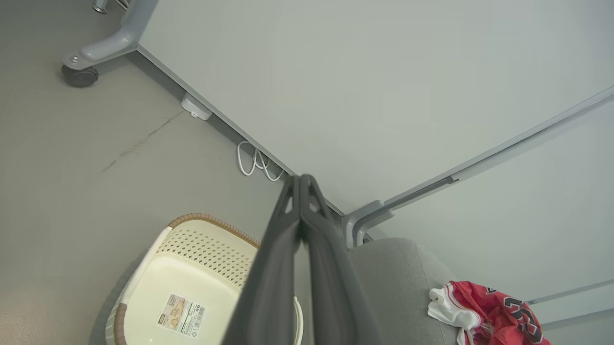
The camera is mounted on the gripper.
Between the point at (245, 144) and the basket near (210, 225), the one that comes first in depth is the basket near (210, 225).
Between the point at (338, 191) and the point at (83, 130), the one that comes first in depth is the point at (83, 130).
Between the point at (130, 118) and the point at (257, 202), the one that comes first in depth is the point at (130, 118).
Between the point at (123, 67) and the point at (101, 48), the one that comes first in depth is the point at (101, 48).
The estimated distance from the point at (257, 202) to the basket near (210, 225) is 13.1in.
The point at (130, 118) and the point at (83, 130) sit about 4.4in from each other.
